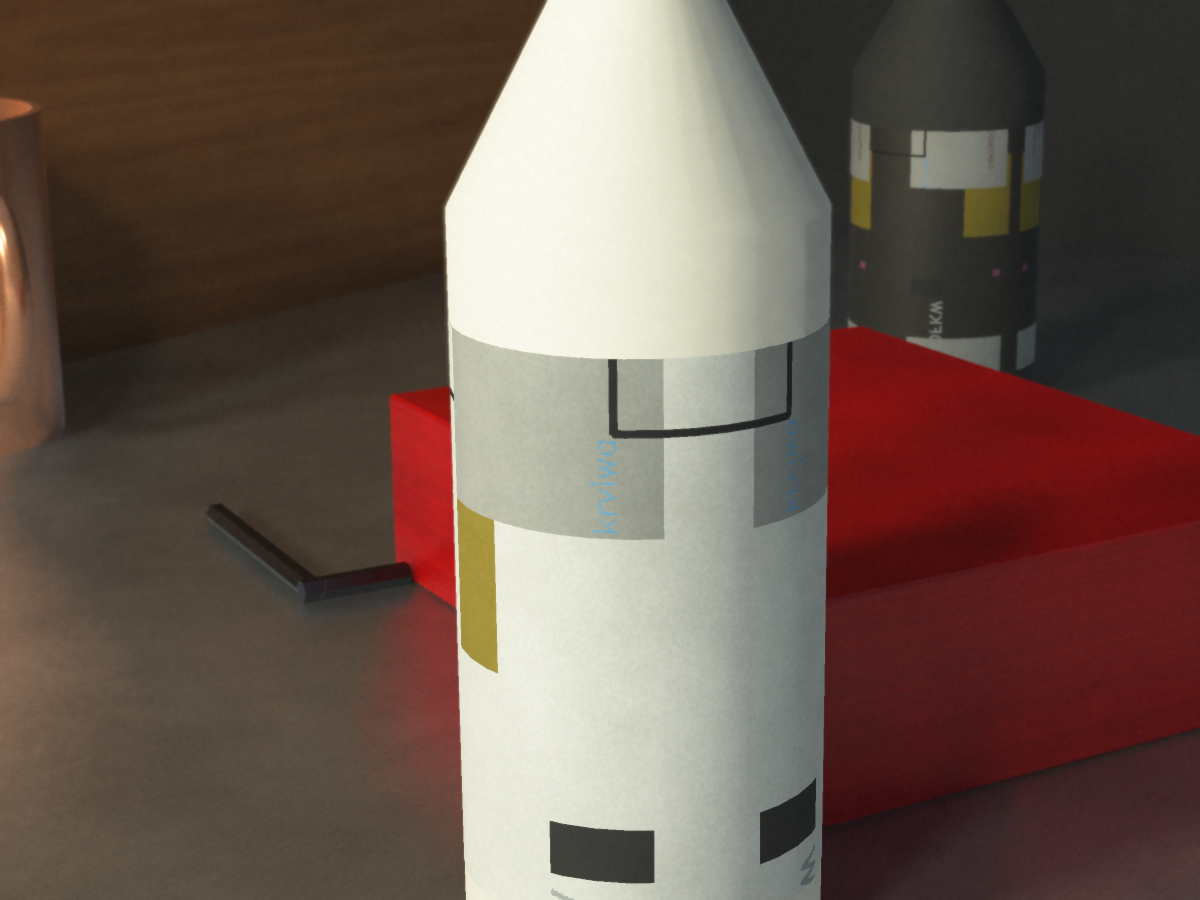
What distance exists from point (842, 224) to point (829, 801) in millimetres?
689

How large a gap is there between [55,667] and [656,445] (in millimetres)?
250

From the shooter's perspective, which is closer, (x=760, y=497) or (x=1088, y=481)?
(x=760, y=497)

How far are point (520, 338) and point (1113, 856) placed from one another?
17.7 cm

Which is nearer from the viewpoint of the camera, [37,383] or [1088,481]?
[1088,481]

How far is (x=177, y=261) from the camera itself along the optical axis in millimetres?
944

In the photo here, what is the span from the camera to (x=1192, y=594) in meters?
0.530

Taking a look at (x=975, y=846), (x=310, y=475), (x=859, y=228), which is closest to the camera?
(x=975, y=846)

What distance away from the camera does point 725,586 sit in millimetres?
403

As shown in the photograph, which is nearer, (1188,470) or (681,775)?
(681,775)

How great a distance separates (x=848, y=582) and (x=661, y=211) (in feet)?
0.428

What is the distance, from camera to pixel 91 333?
3.005ft

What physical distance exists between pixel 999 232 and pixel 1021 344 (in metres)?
0.042

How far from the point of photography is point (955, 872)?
18.62 inches

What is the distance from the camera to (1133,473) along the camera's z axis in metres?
0.562

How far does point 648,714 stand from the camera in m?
0.406

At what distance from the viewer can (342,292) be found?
1.020 meters

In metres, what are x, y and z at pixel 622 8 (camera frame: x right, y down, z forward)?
(0.004, -0.073, 0.392)

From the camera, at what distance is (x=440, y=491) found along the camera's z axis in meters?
0.622

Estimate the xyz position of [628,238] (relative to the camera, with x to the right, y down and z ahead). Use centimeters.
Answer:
(0.5, -3.4, 38.3)

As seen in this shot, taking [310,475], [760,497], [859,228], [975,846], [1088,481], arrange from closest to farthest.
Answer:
[760,497], [975,846], [1088,481], [310,475], [859,228]

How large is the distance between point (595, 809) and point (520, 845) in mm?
18

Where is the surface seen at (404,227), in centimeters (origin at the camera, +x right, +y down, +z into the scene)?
(-8.6, -9.8, 104.3)
